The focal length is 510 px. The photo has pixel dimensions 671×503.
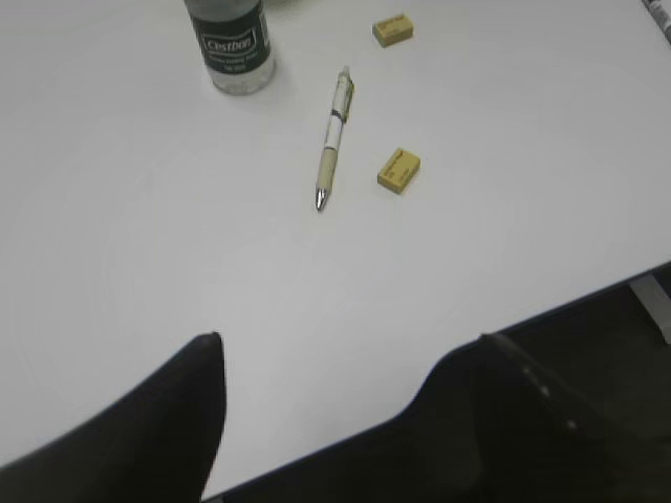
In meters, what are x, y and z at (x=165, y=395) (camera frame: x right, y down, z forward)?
(-0.030, 0.028, 0.089)

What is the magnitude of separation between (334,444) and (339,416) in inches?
0.61

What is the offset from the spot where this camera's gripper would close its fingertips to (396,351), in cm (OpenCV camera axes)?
(3.4, 4.1, 20.2)

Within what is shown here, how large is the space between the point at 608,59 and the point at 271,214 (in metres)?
0.313

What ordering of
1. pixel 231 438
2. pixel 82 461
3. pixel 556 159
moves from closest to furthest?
pixel 82 461, pixel 231 438, pixel 556 159

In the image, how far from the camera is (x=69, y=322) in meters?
0.341

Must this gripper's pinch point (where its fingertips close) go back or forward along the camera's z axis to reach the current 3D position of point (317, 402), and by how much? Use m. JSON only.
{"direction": "forward", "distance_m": 0.189}

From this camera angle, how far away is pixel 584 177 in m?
0.380

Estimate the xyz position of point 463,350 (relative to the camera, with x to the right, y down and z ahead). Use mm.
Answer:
(78, 73, 321)

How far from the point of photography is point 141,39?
1.541ft

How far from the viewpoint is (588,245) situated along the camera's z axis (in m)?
0.353

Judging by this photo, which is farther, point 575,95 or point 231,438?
point 575,95

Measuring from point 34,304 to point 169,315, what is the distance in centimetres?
9.3

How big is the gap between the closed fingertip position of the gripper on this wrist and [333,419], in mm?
200

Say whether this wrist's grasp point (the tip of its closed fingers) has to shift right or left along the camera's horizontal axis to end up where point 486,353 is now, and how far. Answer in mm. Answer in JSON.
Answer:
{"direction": "right", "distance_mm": 29}

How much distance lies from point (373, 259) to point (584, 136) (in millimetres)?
194

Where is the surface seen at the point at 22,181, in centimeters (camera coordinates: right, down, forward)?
(-24.2, -4.0, 39.8)

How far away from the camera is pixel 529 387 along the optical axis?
91 mm

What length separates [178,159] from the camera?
40.3cm

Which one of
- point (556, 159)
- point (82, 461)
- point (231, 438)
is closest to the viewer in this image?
point (82, 461)

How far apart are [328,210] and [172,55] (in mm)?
215

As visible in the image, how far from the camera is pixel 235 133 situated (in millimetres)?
413

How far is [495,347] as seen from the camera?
4.25 inches

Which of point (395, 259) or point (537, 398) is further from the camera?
point (395, 259)

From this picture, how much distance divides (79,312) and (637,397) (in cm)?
107.2

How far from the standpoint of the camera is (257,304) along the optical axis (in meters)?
0.342

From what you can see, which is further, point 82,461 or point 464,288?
point 464,288
